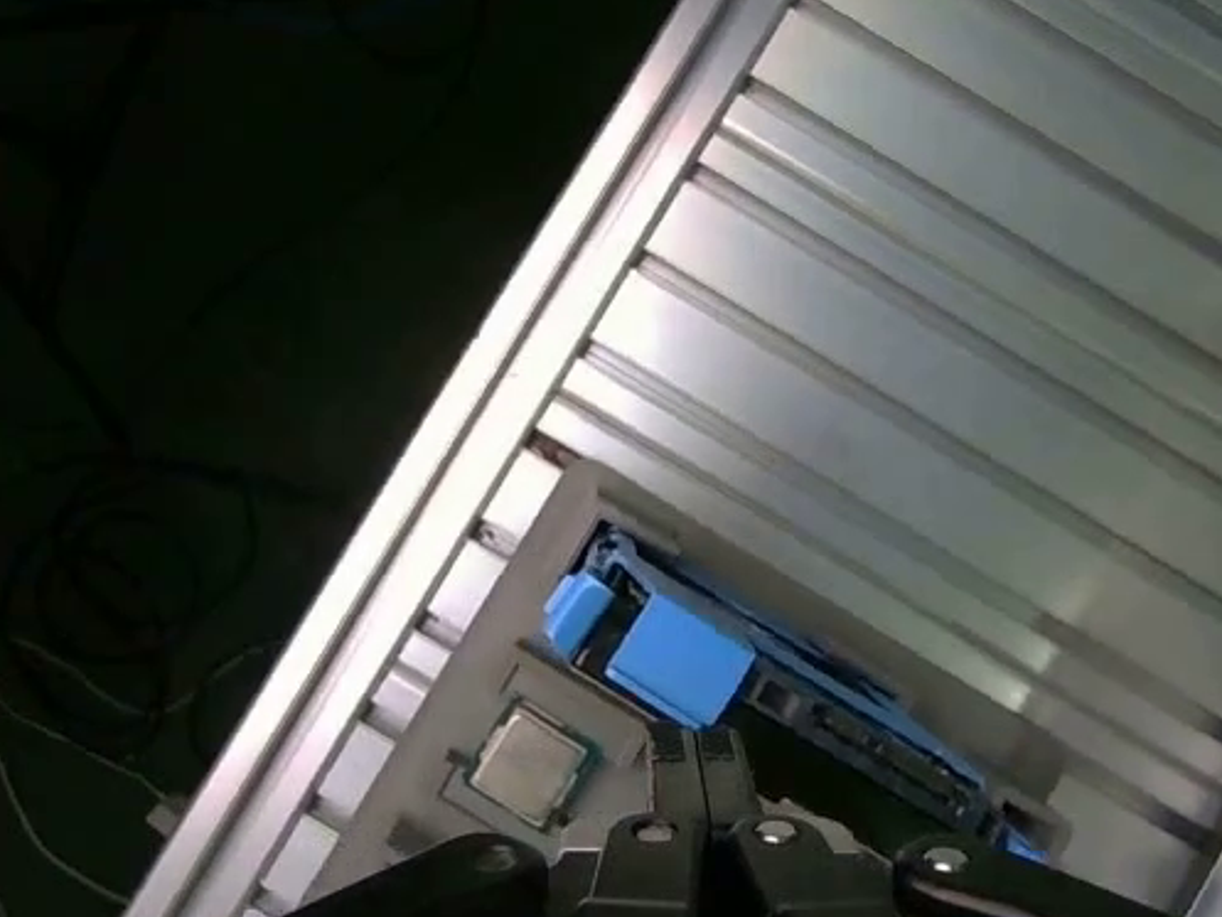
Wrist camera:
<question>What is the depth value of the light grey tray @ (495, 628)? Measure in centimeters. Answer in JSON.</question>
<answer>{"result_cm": 35.8}</answer>
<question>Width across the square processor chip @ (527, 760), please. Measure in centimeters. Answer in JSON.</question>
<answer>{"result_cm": 3.5}</answer>
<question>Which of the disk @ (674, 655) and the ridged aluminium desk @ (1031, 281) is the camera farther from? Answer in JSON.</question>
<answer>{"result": "ridged aluminium desk"}</answer>
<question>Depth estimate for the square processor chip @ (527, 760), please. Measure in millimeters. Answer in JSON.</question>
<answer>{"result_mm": 344}</answer>
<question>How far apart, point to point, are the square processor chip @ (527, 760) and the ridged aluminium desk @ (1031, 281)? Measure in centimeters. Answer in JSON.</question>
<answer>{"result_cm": 26.1}</answer>
